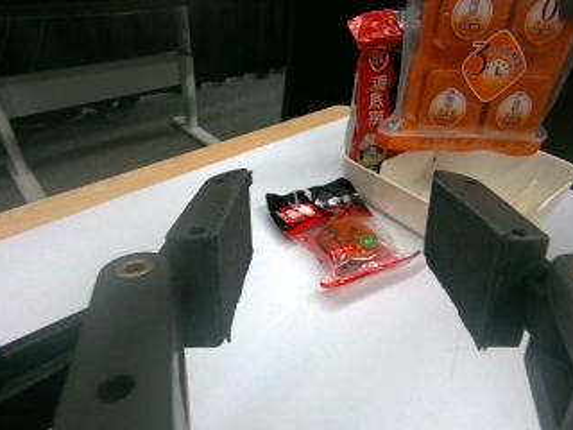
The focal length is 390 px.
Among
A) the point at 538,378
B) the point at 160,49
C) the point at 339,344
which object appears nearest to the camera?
the point at 538,378

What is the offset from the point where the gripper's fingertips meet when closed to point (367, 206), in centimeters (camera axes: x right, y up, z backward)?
(8.7, 0.5, -36.4)

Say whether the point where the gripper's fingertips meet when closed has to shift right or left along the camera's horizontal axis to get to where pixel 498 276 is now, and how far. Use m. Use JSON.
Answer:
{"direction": "right", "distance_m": 0.030}

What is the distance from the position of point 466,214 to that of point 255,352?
0.254 m

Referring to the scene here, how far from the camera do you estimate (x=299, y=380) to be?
0.289 metres

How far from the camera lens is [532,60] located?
335 mm

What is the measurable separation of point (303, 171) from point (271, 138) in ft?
0.388

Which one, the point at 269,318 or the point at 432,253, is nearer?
the point at 432,253

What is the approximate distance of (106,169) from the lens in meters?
1.744

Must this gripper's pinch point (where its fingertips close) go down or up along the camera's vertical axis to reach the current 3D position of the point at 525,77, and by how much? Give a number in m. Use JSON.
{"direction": "up", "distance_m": 0.123}

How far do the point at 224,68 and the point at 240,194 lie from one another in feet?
8.688

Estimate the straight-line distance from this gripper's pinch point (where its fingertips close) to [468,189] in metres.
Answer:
0.035

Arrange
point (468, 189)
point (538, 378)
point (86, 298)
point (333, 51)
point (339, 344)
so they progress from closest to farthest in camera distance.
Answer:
point (538, 378) < point (468, 189) < point (339, 344) < point (86, 298) < point (333, 51)

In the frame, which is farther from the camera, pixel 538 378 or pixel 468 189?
pixel 468 189

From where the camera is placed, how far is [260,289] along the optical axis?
14.11 inches

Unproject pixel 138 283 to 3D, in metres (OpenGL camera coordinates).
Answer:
(-0.026, -0.012, -0.072)

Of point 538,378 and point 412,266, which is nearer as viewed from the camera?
point 538,378

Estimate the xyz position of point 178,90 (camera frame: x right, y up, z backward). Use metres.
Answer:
(-0.650, 0.754, -2.409)

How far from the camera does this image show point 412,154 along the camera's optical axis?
0.482 m

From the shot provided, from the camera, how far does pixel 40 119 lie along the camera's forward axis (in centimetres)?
197.5

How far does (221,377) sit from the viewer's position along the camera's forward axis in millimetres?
289

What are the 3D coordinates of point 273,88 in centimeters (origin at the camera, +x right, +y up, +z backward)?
(-8.6, 85.4, -264.5)

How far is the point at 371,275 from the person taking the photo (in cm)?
37.5

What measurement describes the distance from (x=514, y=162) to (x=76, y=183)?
164.2 cm

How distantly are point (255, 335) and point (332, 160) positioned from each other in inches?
12.40

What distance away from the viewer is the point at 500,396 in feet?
0.928

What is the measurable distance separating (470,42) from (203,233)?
13.77 inches
